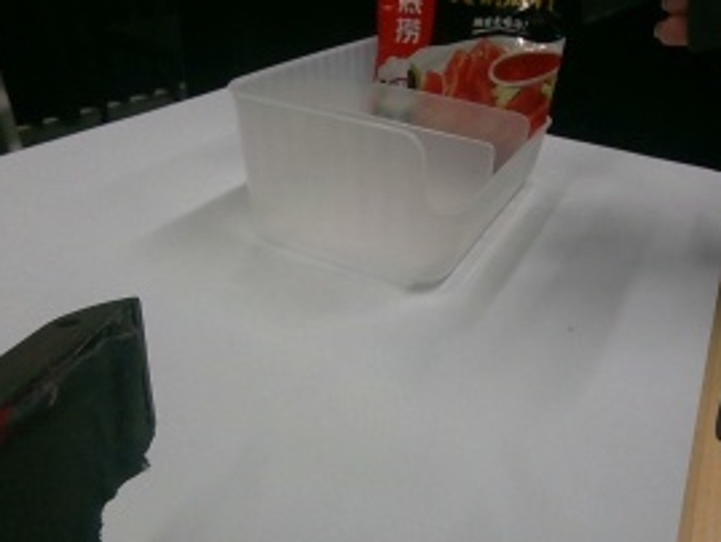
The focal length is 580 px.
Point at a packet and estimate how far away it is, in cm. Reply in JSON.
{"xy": [470, 33], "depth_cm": 42.9}
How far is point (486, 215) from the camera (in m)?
0.37
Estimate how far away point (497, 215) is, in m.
0.40
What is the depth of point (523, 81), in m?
0.43
